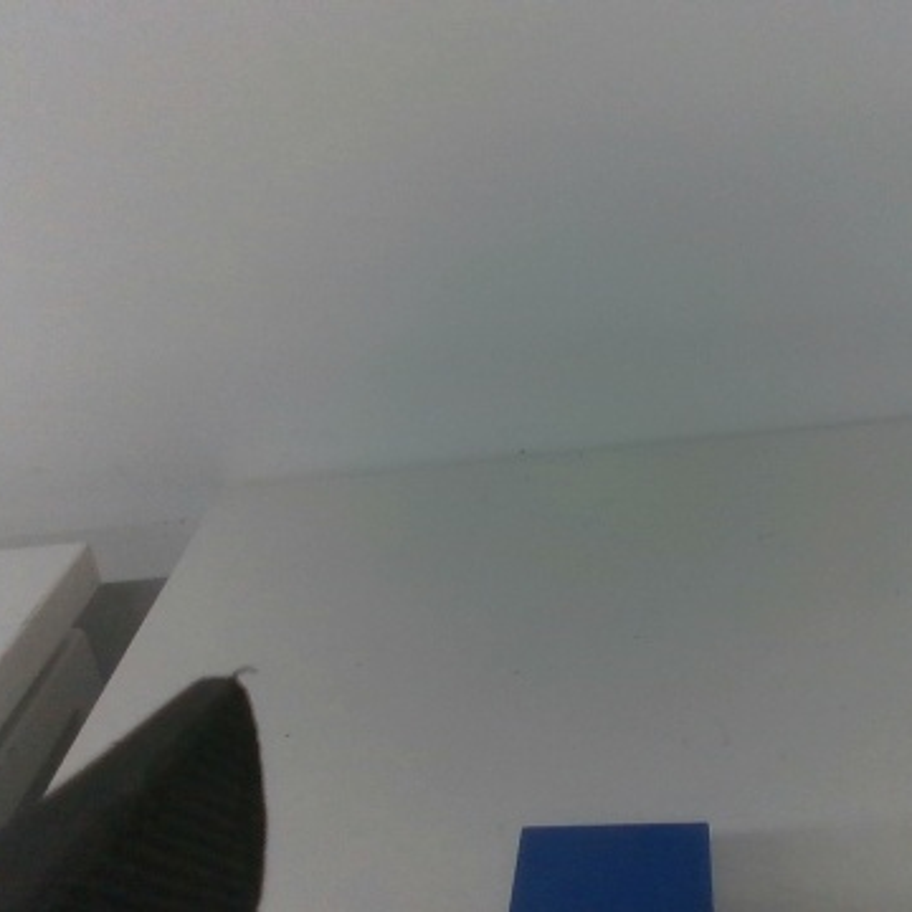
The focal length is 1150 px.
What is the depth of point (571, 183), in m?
0.580
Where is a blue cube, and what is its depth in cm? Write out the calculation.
Pixel: (614, 865)
Edges: (515, 867), (710, 867)
Size in pixels = 710 - 515 = 195 px
Physical size ≈ 5.0 cm
Distance from the camera = focal length × physical size / size in pixels = 1150 × 5.0 / 195 = 29.5 cm
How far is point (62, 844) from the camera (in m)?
0.085
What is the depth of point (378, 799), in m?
0.407
